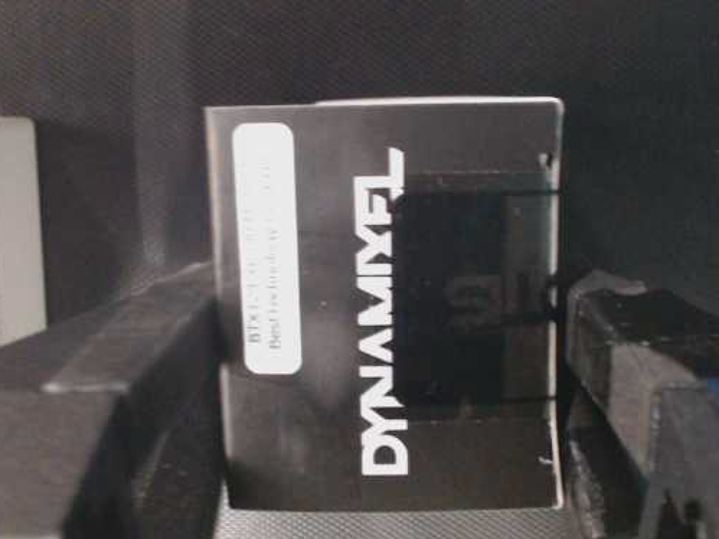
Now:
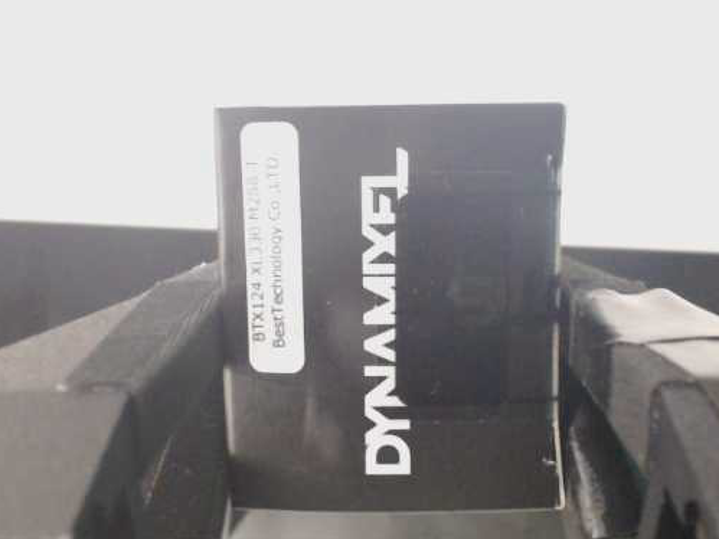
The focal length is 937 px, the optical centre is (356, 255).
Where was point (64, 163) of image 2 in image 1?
out of view
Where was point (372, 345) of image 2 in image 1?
moved
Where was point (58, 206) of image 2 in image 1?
out of view
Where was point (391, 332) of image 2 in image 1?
moved
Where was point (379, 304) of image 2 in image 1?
moved
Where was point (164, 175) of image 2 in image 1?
out of view
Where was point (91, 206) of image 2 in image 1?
out of view
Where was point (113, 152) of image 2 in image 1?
out of view
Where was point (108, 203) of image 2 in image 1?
out of view
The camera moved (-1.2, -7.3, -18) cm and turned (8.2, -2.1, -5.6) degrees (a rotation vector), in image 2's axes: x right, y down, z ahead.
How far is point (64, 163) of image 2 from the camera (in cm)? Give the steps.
In image 1: out of view, so can't triangulate
Estimated depth ~ 27.9 cm
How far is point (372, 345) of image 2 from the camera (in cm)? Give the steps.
In image 1: it moved, so can't triangulate
Estimated depth ~ 14.2 cm
